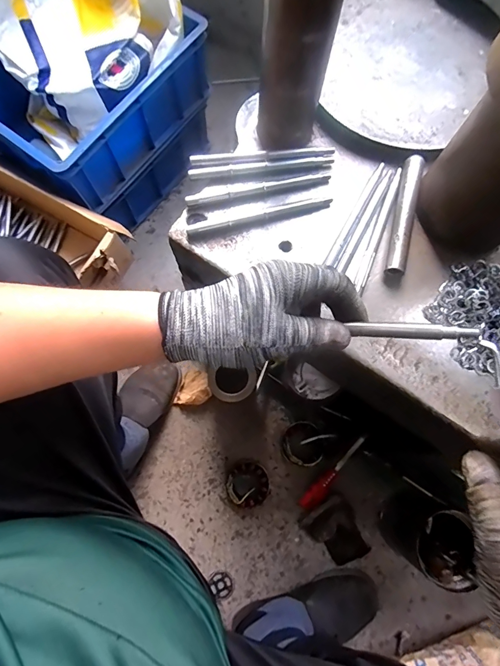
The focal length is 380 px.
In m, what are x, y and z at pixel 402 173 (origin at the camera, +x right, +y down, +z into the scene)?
(0.170, -0.178, 0.419)

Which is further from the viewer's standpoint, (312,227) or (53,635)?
(312,227)

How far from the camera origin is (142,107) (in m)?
0.673

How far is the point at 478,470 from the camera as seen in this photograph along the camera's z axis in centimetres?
24.9

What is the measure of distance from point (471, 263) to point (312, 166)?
20.6 cm

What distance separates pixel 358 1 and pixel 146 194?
0.534 metres

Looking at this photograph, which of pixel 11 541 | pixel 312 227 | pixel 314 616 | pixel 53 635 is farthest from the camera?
pixel 314 616

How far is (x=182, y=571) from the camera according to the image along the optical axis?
0.381m

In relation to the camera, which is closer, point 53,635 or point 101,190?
point 53,635

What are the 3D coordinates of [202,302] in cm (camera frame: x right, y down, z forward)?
(-3.5, -2.2, 27.6)

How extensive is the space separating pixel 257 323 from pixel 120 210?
0.640 meters

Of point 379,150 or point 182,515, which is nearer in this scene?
point 379,150

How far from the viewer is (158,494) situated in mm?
752

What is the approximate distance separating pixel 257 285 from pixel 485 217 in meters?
0.227

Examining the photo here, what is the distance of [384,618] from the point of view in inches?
27.93

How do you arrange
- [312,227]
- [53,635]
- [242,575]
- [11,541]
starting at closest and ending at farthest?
[53,635] → [11,541] → [312,227] → [242,575]

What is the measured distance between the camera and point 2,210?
0.735m

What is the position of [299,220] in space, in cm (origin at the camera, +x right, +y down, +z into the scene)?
(5.5, -12.5, 41.9)

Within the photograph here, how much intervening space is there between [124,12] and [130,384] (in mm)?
689

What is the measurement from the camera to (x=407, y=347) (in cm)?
38.6

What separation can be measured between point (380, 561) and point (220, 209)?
72.9 centimetres

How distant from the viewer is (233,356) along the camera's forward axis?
0.894 feet

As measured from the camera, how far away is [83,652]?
251mm
